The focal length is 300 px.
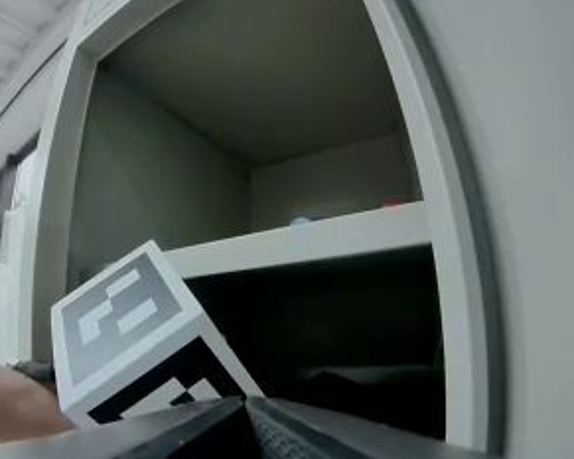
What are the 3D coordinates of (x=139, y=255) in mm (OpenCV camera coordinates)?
(-74, 12, 138)

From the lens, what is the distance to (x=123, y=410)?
0.284 ft

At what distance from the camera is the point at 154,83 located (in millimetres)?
325

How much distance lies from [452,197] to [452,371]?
0.161ft

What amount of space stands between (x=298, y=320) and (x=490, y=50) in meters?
0.491

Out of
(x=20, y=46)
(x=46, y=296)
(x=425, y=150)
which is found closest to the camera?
(x=425, y=150)

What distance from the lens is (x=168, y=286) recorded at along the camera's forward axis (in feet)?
0.378

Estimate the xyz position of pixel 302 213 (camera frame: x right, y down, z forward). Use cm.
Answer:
(3.0, -3.0, 55.6)

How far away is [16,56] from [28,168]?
0.993 meters

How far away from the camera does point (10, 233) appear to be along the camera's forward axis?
1.867m

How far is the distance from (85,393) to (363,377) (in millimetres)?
457

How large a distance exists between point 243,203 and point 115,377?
49.5 cm

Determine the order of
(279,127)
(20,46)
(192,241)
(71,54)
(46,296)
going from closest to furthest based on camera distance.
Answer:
(46,296)
(71,54)
(192,241)
(279,127)
(20,46)

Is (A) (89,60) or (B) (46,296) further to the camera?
(A) (89,60)

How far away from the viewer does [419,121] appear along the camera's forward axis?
0.092 m

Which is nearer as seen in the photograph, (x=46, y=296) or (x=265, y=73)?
(x=46, y=296)

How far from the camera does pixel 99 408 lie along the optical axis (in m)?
0.082

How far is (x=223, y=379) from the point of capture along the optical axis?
107 mm

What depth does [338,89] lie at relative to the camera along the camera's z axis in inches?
15.48

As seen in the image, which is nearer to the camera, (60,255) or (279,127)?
(60,255)

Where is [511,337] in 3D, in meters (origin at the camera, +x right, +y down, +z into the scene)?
(0.063, 0.028, 0.071)

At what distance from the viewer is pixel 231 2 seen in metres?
0.234

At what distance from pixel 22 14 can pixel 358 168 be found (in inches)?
88.27
